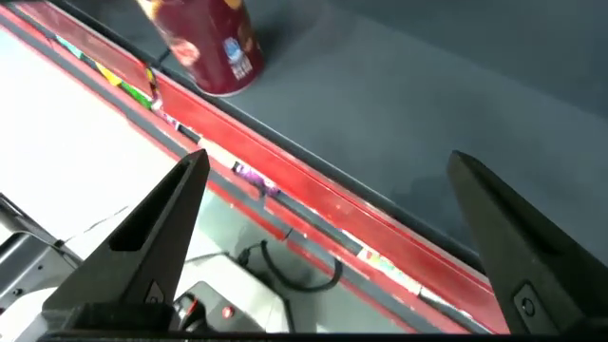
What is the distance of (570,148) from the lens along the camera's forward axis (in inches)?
8.38

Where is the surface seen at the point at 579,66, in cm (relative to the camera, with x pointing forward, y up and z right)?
(23.4, 8.0, 20.8)

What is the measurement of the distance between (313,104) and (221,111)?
0.07 m

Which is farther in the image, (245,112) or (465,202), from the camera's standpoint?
(245,112)

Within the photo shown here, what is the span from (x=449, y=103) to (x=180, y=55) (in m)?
0.20

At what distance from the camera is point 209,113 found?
0.872ft

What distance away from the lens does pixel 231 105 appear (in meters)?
0.26

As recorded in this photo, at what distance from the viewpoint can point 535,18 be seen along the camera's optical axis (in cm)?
25.3

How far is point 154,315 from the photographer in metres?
0.07

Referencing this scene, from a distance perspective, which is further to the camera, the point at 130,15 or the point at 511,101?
the point at 130,15

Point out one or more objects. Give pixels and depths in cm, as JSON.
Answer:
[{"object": "red edge strip", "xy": [314, 195], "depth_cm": 23.9}]

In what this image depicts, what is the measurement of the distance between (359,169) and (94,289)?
18.1 cm

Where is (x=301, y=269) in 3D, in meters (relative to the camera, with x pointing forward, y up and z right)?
(1.063, -0.326, 0.000)

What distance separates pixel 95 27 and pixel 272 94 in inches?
8.67

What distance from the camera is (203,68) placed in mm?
233

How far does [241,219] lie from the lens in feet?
3.67

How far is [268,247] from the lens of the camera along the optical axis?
1.09m

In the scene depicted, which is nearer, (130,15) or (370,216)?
(370,216)
